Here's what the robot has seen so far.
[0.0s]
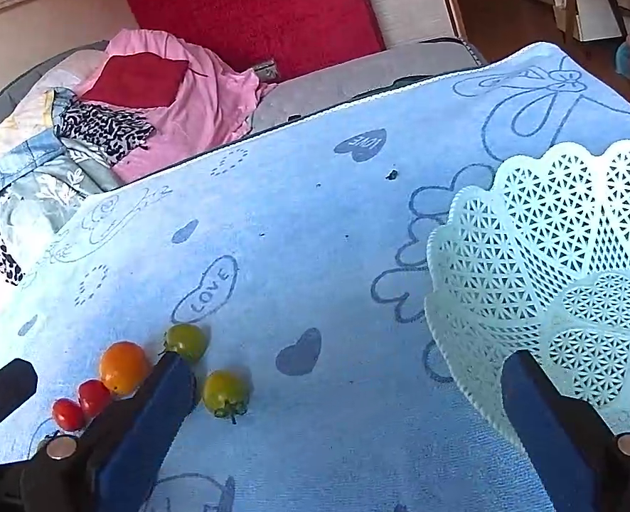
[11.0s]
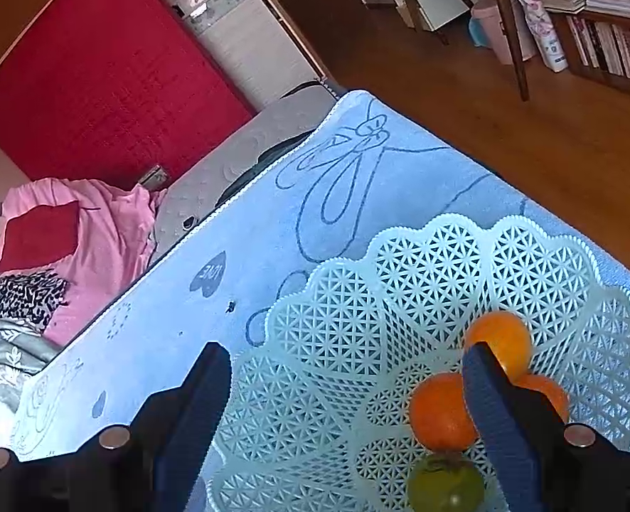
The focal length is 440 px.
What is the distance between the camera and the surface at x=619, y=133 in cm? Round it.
115 cm
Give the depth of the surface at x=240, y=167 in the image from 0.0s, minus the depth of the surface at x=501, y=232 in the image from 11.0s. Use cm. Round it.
34 cm
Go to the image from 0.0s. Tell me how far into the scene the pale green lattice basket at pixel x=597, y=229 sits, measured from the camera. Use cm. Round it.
22 cm
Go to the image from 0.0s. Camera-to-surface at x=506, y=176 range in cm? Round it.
22 cm
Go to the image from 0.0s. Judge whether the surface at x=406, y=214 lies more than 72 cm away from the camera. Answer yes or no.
no
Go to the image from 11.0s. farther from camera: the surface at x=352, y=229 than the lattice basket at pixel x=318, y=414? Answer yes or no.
yes
